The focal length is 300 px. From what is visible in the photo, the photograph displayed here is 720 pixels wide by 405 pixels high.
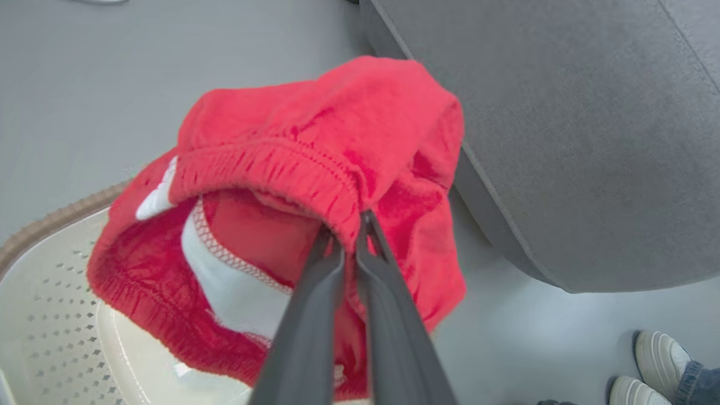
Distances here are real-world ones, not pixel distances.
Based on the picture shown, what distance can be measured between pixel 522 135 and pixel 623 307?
1.731 feet

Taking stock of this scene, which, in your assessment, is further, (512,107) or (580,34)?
(512,107)

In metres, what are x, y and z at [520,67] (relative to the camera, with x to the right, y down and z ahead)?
(0.158, -0.133, 0.289)

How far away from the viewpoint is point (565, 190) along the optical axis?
296mm

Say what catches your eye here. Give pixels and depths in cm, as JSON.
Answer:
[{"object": "basket", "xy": [39, 305], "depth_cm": 19.8}]

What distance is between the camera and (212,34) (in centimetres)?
43.3

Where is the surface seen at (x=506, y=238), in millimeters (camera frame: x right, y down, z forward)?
(189, 47, 385)

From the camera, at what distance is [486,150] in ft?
1.158

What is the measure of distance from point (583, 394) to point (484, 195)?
1.329 feet

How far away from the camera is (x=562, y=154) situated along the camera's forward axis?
0.286 meters

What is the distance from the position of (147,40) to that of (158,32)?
0.76 inches

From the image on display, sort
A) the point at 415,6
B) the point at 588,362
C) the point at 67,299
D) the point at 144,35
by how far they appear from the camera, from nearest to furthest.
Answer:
1. the point at 67,299
2. the point at 415,6
3. the point at 144,35
4. the point at 588,362

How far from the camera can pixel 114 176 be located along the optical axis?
1.088ft

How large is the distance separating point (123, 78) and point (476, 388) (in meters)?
0.629

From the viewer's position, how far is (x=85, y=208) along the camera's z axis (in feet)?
0.630

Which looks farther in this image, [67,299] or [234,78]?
[234,78]

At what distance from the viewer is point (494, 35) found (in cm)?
29.7

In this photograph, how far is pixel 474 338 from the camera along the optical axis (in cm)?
43.9
